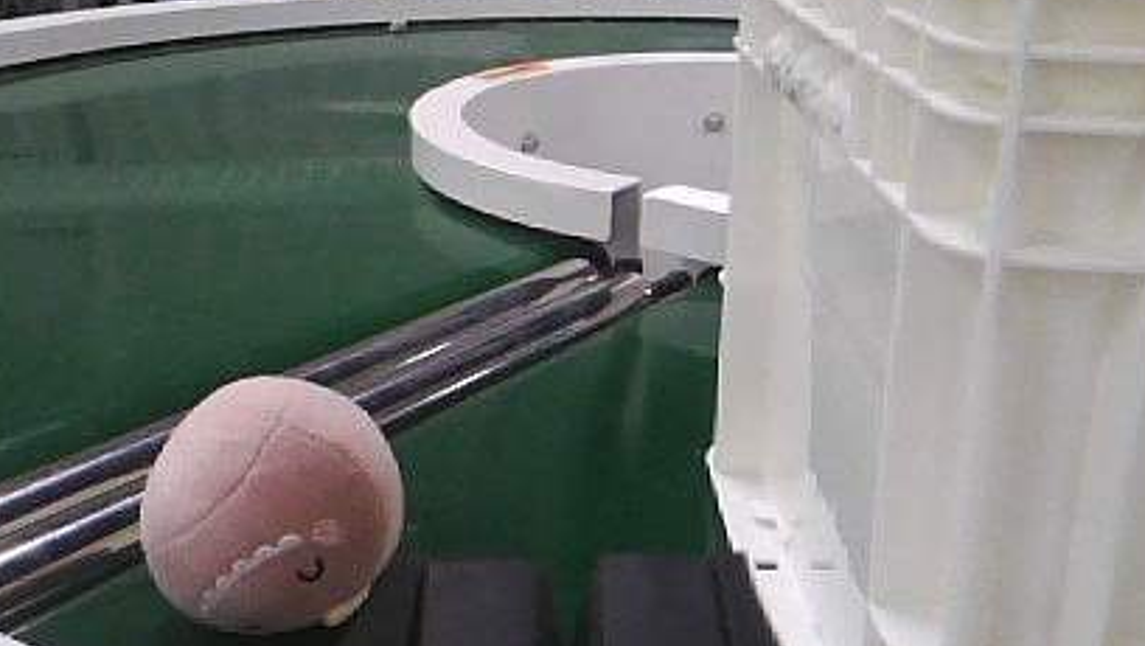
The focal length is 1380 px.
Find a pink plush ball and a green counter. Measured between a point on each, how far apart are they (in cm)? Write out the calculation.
Pink plush ball: pixel (276, 506), depth ≈ 42.3 cm
Green counter: pixel (35, 254), depth ≈ 80.9 cm
Offset in the image plane ≈ 23.7 cm
Depth offset = 80.9 - 42.3 = 38.6 cm
Total distance = sqrt(offset in the image plane^2 + depth offset^2) = sqrt(23.7^2 + 38.6^2) = 45.3 cm
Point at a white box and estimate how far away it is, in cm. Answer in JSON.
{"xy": [1101, 391], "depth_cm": 26.8}
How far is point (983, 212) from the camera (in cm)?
26.6
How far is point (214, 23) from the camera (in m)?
1.387
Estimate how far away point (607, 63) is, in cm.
109.9
